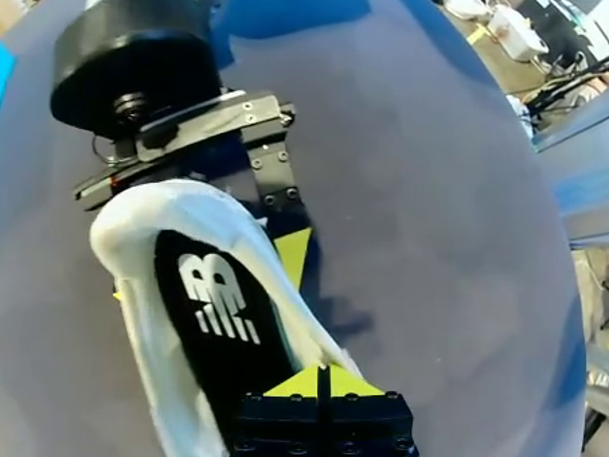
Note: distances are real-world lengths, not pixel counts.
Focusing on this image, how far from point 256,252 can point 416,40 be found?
0.303 meters

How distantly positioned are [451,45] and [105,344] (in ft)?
1.521

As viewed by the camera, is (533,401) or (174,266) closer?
(174,266)

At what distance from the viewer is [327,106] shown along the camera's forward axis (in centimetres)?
22.1

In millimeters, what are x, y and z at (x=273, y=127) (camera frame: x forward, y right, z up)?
(134, -16, 50)

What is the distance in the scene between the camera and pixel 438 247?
0.207 metres

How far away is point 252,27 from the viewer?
9.21 inches

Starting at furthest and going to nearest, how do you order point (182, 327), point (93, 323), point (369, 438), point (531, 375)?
1. point (531, 375)
2. point (93, 323)
3. point (182, 327)
4. point (369, 438)

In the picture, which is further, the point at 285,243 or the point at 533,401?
the point at 533,401

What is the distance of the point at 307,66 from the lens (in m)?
0.228

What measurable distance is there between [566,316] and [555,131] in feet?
1.685

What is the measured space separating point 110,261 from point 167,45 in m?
0.072

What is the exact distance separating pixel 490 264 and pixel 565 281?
13.4cm

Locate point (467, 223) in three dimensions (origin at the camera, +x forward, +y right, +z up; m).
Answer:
(0.214, 0.137, 0.007)

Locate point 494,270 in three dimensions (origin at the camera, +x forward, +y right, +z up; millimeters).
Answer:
(208, 166, -34)

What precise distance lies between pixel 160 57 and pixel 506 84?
1962mm

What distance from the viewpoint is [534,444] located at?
0.578 ft

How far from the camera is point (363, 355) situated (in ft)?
0.612

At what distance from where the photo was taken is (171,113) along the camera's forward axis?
124 millimetres

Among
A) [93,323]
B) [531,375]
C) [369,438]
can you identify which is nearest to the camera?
[369,438]

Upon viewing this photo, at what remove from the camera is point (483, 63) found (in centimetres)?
26.0

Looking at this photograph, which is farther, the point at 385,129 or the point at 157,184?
the point at 385,129

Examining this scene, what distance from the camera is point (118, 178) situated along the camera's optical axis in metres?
0.132
